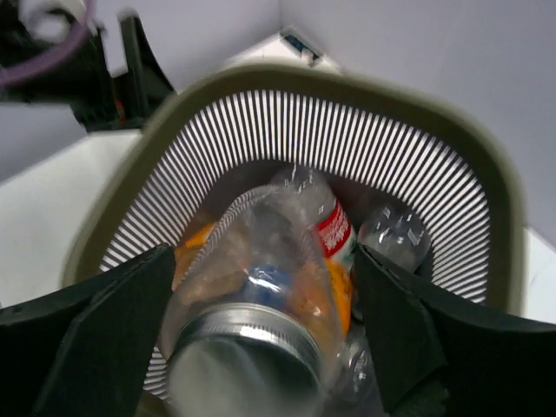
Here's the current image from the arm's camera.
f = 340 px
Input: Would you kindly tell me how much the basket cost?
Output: Sorry, the photo can't show its price.
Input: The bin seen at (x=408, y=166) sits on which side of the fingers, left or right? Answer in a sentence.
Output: For the bin seen at (x=408, y=166), it's right.
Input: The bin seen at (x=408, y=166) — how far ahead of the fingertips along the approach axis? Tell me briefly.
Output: Roughly 12.6cm.
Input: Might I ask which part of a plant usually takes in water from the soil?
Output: A plant's roots usually take in water from the soil.
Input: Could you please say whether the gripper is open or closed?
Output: The gripper's fingers are apart, so it is at least partly open.
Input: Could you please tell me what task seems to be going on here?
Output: The gripper seems to be picking up or putting down a clear plastic item at a basket of bottles and other things.
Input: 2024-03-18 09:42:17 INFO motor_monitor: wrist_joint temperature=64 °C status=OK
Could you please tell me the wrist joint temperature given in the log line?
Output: The log line gives a wrist joint temperature of 64 °C.
